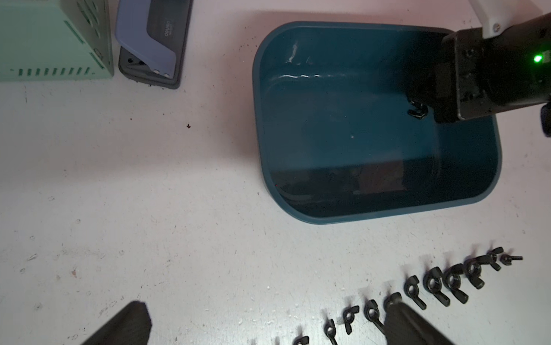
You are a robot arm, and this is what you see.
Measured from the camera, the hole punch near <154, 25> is 23.8 centimeters away.
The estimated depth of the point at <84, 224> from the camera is 21.5 centimeters.
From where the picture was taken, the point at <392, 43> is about 25.8 centimeters away.
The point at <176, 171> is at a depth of 24.0 centimeters.
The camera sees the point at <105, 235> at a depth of 21.8 centimeters.
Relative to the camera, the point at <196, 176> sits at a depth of 24.4 centimeters.
